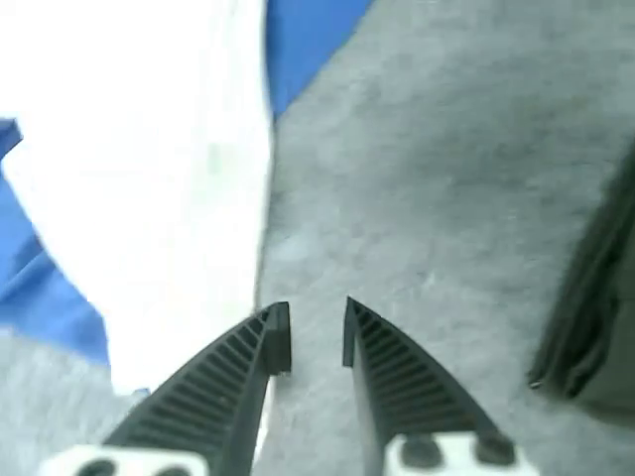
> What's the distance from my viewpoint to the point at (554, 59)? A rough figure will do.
20 cm
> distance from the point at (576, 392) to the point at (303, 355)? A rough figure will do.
14 cm
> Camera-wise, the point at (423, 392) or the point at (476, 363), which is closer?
the point at (423, 392)
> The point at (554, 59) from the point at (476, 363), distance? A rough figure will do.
15 cm
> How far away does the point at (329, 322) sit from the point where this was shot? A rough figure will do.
23 cm
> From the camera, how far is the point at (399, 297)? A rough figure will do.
23 cm
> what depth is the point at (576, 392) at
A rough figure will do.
23 cm
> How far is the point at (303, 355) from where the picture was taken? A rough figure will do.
24 cm
